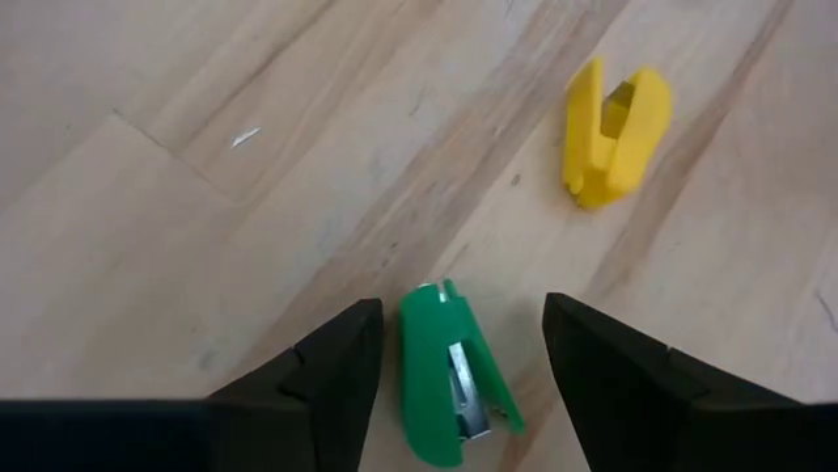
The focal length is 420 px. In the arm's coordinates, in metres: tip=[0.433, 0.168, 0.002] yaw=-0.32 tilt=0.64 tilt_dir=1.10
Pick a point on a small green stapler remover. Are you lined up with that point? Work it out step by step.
Small green stapler remover: at (451, 374)
Where the gripper would land if it went straight down: (461, 309)
Error right in the picture ≈ -0.004 m
Error up in the picture ≈ -0.015 m
Picture right, in the arm's axes = (cos(yaw), sin(yaw)) = (cos(-0.32), sin(-0.32)) = (0.949, -0.315)
Picture up, in the arm's axes = (-sin(yaw), cos(yaw)) = (0.315, 0.949)
Move = error right × picture right + error up × picture up = -0.004 × (0.949, -0.315) + (-0.015) × (0.315, 0.949) = (-0.009, -0.013) m
Goal = tip + move = (0.433, 0.168) + (-0.009, -0.013) = (0.424, 0.155) m
Length of the move = √((-0.009)² + (-0.013)²) = 0.016 m
Lined up (within 0.02 m)? 0.016 < 0.02, so yes
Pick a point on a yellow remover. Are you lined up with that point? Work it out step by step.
Yellow remover: at (612, 131)
Where the gripper would land if it went straight down: (461, 309)
Error right in the picture ≈ 0.041 m
Error up in the picture ≈ 0.047 m
Picture right, in the arm's axes = (cos(yaw), sin(yaw)) = (cos(-0.32), sin(-0.32)) = (0.949, -0.315)
Picture up, in the arm's axes = (-sin(yaw), cos(yaw)) = (0.315, 0.949)
Move = error right × picture right + error up × picture up = 0.041 × (0.949, -0.315) + 0.047 × (0.315, 0.949) = (0.054, 0.032) m
Goal = tip + move = (0.433, 0.168) + (0.054, 0.032) = (0.487, 0.200) m
Length of the move = √(0.054² + 0.032²) = 0.063 m
Lined up (within 0.02 m)? 0.063 ≥ 0.02, so no
